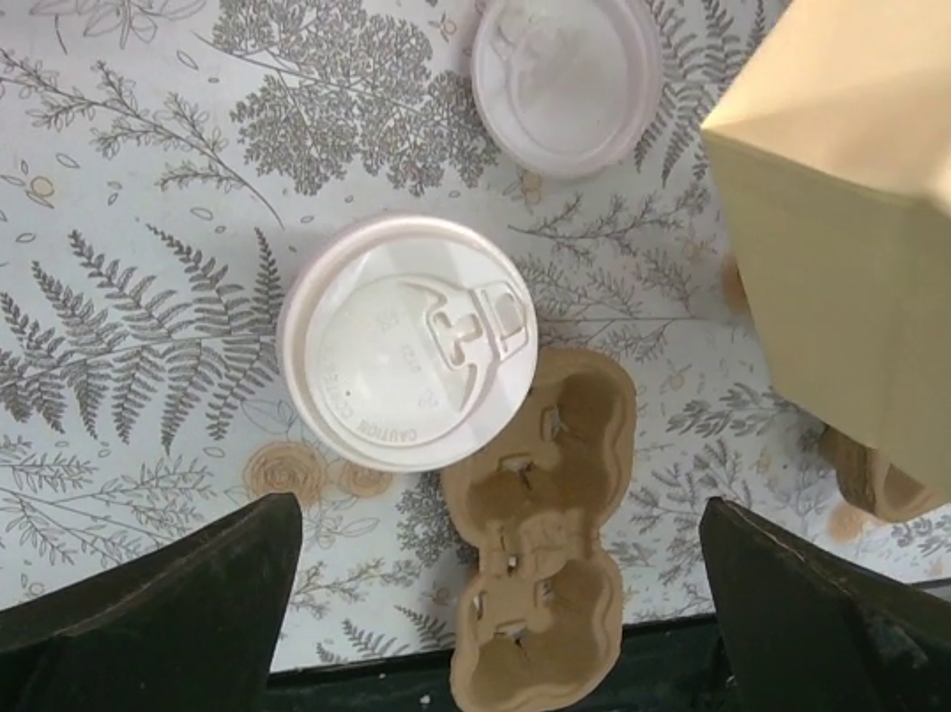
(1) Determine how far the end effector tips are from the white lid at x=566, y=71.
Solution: Approx. 257 millimeters.
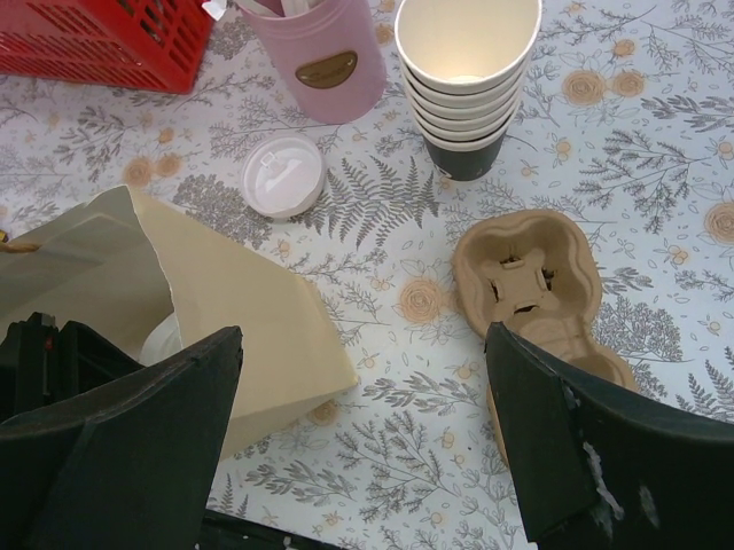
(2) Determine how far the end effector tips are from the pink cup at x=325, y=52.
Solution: Approx. 314 millimeters.
